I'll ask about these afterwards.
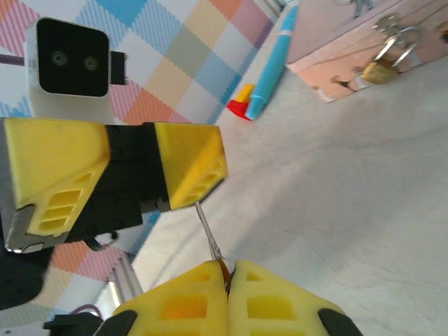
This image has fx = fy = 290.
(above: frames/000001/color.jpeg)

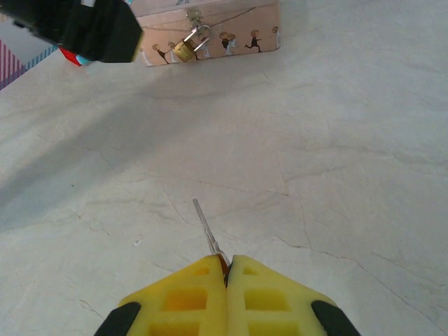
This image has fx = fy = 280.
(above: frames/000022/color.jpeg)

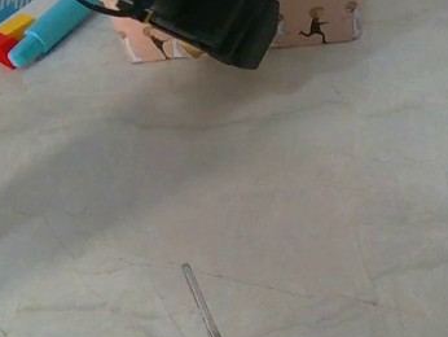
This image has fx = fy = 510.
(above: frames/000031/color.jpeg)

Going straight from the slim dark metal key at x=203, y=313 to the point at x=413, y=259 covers 12.9 centimetres.
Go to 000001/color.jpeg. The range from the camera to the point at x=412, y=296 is 22.7 centimetres.
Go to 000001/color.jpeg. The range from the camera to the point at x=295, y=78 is 50.4 centimetres.
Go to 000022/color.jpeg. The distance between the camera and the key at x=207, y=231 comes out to 27.1 centimetres.
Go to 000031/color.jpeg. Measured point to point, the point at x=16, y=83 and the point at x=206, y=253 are 35.9 centimetres apart.
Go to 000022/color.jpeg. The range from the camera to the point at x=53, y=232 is 31.5 centimetres.
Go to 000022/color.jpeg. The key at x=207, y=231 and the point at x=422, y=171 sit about 21.4 centimetres from each other.
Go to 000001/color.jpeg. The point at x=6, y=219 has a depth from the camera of 11.6 centimetres.
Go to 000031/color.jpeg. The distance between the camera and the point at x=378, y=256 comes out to 30.2 centimetres.
